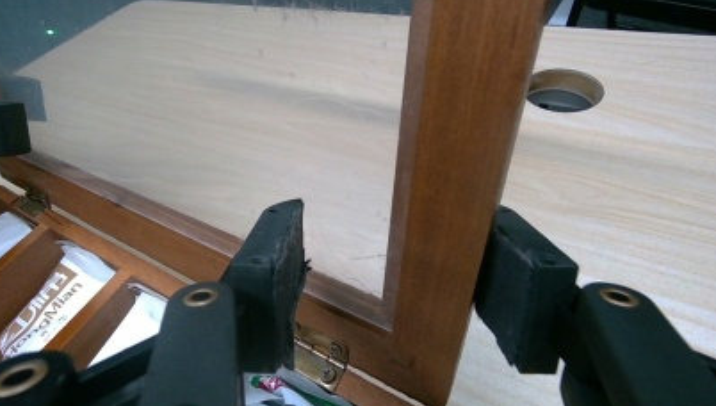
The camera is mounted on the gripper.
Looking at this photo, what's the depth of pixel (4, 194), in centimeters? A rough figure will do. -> Approximately 20 cm
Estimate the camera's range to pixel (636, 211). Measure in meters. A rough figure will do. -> Approximately 0.20 m
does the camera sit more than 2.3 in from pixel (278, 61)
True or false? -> True
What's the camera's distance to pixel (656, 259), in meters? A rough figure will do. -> Approximately 0.18 m
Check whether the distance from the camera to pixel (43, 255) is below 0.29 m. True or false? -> True
